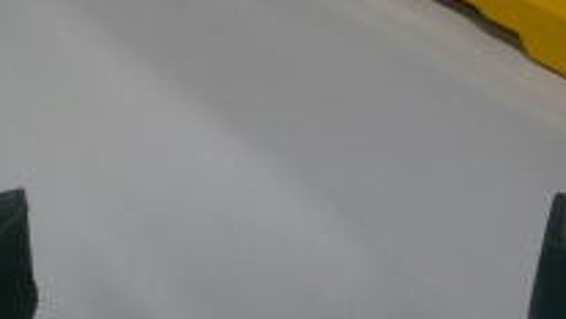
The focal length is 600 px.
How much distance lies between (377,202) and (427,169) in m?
0.025

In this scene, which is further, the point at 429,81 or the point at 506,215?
the point at 429,81

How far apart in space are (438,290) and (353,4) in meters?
0.152

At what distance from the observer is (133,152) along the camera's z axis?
20.8 centimetres

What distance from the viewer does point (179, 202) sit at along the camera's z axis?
195 millimetres

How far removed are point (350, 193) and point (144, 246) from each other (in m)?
0.071

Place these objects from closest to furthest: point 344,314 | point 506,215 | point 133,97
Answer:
point 344,314
point 506,215
point 133,97

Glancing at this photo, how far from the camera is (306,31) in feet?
0.878

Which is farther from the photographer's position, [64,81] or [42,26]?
[42,26]

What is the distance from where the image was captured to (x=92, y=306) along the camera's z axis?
16.6 cm

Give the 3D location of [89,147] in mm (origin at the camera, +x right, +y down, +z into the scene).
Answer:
(-69, -4, 208)

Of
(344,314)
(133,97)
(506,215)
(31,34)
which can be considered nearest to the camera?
(344,314)

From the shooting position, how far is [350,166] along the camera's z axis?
213mm

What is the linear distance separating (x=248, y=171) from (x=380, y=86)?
0.071 meters

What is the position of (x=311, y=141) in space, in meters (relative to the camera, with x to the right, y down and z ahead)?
(0.010, -0.006, 0.220)

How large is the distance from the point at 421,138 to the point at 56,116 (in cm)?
13.6

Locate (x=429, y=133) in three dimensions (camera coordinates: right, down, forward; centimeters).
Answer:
(5.4, -0.9, 22.9)

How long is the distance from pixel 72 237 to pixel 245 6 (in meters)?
0.143

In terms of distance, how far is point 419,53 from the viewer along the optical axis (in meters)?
0.263

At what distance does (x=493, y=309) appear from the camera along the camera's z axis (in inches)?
7.05

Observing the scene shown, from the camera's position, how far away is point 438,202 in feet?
0.675

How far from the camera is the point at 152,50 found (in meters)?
0.248
